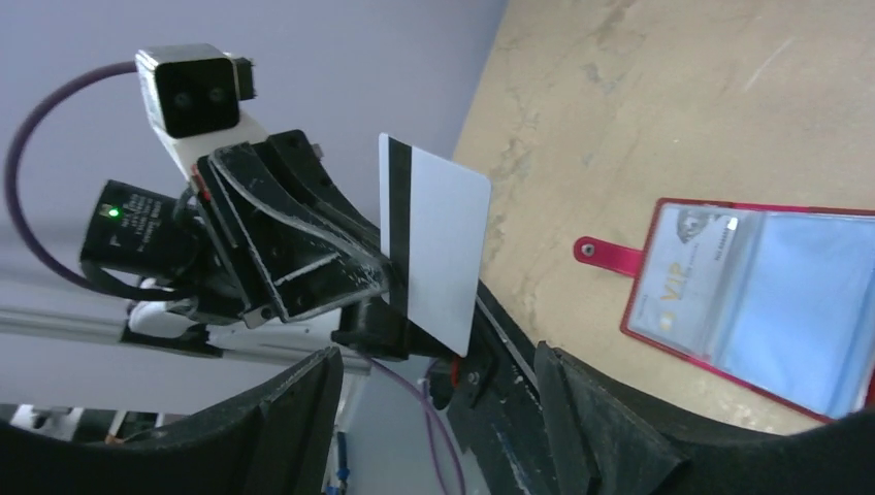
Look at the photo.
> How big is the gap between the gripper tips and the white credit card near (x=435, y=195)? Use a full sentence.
The white credit card near (x=435, y=195) is located 4.8cm from the end effector's fingertips.
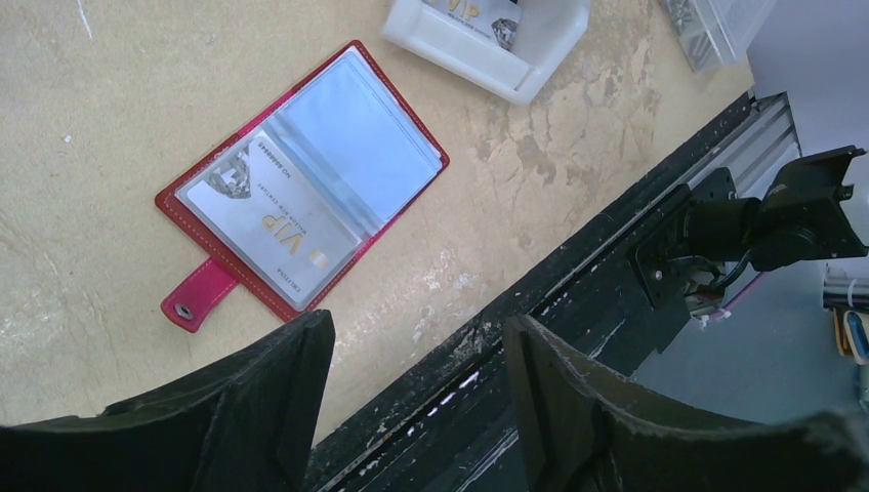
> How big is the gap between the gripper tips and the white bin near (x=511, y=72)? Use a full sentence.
The white bin near (x=511, y=72) is located 22.1cm from the end effector's fingertips.
